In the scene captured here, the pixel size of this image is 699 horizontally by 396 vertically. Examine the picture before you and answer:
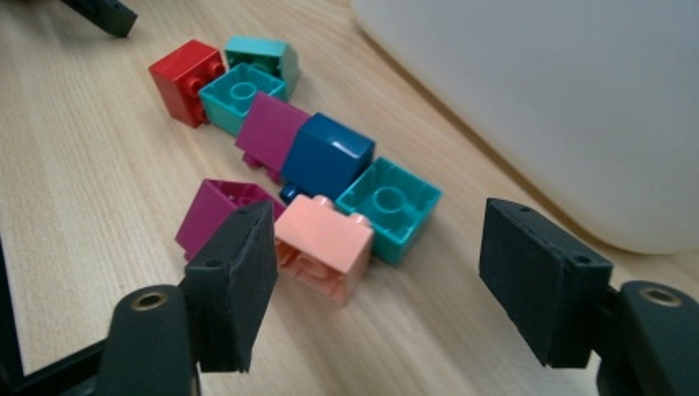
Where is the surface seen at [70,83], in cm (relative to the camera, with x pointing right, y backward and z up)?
(-16.8, -21.4, 6.9)

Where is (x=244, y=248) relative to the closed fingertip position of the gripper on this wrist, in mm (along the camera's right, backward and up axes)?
(-30, 39, -4)

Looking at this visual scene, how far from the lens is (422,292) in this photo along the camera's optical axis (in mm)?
145

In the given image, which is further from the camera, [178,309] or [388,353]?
[388,353]

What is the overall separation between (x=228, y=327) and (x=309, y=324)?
0.07 meters

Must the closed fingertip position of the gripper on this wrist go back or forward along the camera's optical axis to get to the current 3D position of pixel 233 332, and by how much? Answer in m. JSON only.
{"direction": "back", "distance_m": 0.045}

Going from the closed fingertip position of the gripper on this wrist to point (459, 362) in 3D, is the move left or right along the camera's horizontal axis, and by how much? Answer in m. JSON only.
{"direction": "right", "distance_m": 0.031}

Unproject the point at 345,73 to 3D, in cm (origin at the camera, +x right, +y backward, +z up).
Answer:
(-0.2, -22.7, 7.9)

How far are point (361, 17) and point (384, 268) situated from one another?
0.17m

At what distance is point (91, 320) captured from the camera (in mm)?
135

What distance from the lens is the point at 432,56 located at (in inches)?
7.41

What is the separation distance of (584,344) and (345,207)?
91 mm

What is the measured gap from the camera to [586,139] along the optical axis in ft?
0.44

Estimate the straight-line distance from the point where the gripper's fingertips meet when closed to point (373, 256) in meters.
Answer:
0.05

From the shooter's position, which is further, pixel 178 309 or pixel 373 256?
pixel 373 256

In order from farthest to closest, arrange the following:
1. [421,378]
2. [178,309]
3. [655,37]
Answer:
[421,378] → [655,37] → [178,309]

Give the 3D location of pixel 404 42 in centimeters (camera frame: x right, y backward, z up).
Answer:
(3.2, -20.4, 8.9)

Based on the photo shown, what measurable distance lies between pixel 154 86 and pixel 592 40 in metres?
0.22

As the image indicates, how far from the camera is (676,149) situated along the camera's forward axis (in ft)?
0.36

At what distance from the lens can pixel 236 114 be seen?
170mm

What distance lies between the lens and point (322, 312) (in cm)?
14.0

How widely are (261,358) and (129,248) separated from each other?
0.08 m

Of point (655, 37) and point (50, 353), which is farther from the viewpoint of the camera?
point (50, 353)

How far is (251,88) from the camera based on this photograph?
0.18 metres

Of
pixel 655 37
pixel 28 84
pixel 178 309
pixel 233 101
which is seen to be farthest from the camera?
pixel 28 84

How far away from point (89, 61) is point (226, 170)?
0.447 feet

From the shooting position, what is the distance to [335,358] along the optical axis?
130mm
